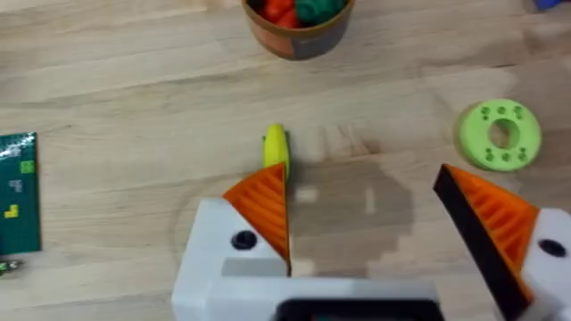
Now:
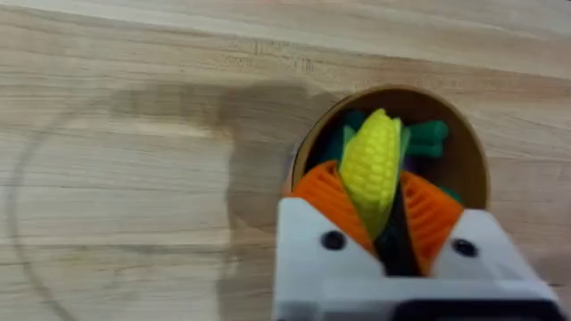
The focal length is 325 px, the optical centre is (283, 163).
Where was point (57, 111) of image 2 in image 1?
[125, 14]
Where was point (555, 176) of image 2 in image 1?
out of view
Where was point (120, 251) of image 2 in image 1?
[168, 85]
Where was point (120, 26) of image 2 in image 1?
out of view
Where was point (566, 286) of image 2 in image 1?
[523, 66]
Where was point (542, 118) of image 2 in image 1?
out of view
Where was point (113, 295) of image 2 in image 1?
[168, 111]
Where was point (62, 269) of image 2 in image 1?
[138, 99]
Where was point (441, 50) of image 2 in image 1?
out of view
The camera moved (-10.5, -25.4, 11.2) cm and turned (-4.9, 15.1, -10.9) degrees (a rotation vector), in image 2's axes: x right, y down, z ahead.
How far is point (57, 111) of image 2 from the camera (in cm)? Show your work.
Same point in image 1: (125, 14)
Lens distortion: small
With the camera's turn undone = (125, 14) rotated by (4.9, -15.1, 10.9) degrees = (33, -96)
Parallax in y = -96 - 111 = -207 px
Pixels from centre = -96 - 163 = -259 px
Depth = (focal length × move down - pixels from centre × move ahead) / parallax = (325 × (-25.4) - (-259) × 11.2) / (-207) = (-8255 - (-2900.8)) / (-207) = -5354.2 / (-207) = 25.9 cm
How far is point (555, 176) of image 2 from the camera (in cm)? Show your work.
Same point in image 1: out of view, so can't triangulate
Estimated depth ≈ 36.3 cm
